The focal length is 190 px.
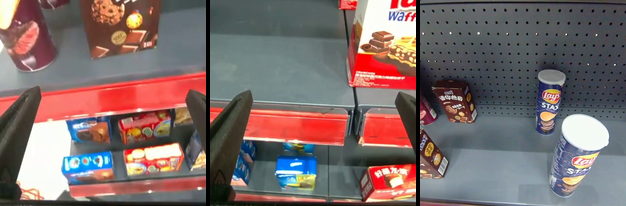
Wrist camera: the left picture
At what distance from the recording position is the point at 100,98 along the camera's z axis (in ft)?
0.756

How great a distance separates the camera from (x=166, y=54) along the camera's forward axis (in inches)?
9.29

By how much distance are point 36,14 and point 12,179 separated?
18.9 cm

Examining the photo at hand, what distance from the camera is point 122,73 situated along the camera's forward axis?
225 millimetres

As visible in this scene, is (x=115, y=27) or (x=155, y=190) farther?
(x=155, y=190)

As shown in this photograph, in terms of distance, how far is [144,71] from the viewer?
222mm

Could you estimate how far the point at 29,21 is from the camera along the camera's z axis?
8.12 inches

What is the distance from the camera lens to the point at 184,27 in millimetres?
267

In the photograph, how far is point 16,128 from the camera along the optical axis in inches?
3.47

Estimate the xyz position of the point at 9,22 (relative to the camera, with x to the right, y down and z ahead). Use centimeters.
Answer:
(-9.9, -8.5, 19.6)

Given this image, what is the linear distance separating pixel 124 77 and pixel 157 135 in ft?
1.341

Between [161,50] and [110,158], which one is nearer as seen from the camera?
[161,50]

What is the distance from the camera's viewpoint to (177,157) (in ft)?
1.578

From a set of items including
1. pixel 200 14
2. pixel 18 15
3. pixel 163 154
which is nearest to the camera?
pixel 18 15

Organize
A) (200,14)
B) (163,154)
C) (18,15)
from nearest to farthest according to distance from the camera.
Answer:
1. (18,15)
2. (200,14)
3. (163,154)

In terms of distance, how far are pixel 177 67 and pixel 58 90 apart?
0.144 m

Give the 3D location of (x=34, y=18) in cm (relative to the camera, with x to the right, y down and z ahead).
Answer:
(-7.7, -9.6, 20.9)

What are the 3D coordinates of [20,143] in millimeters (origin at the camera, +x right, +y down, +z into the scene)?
(-42, 20, 93)

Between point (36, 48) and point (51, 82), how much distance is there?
46mm

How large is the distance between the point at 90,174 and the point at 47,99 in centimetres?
33.0

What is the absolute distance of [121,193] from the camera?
0.544 meters

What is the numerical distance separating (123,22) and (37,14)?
0.322 ft

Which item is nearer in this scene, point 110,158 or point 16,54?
point 16,54
